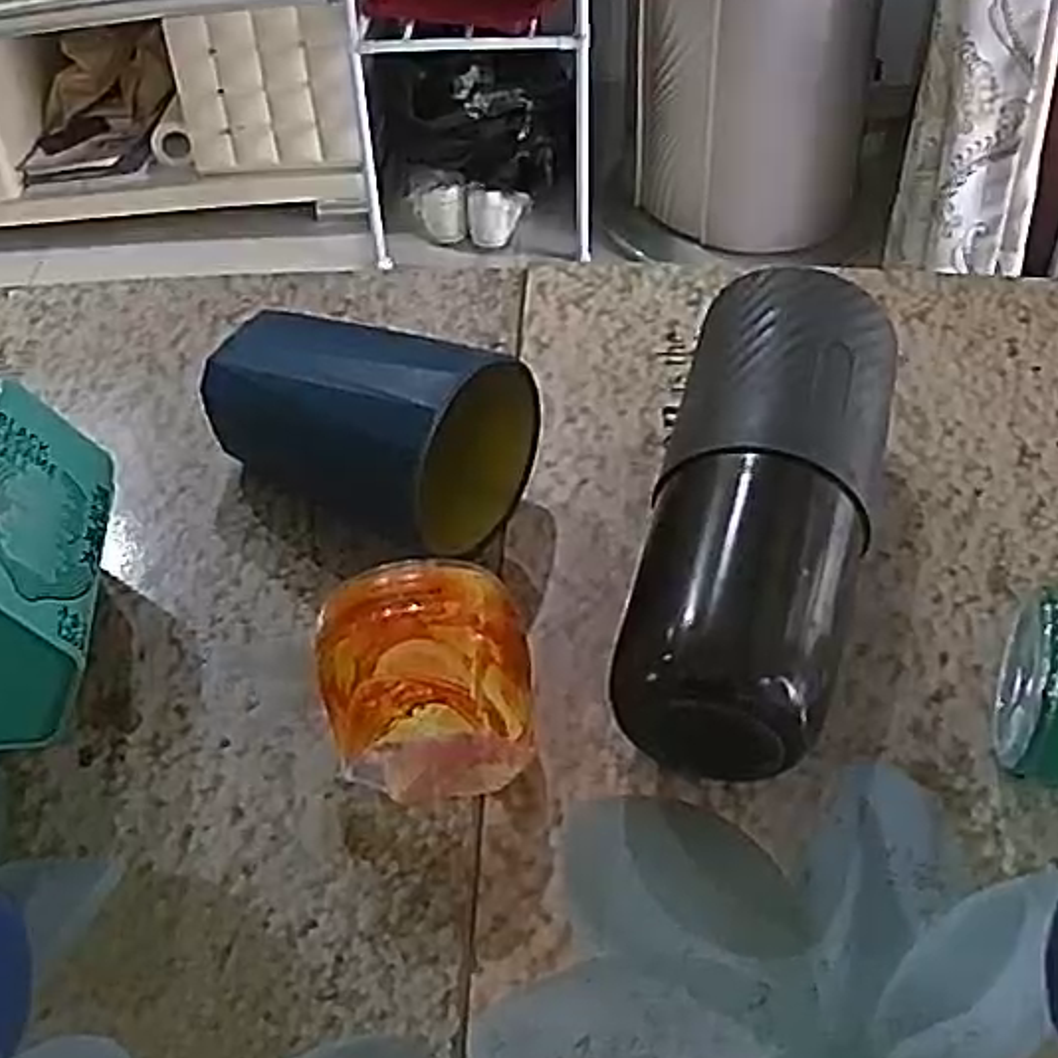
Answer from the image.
If the black flask rolls and bumps the orange jar, does the orange jar get pushed right or left as the camera sees it?
Left
If the image is covered over from the bottom upward, is the orange jar hidden before the navy cup?
Yes
Panning which way, left or right, would bring the black flask through the centre of the view before it exits?
Right
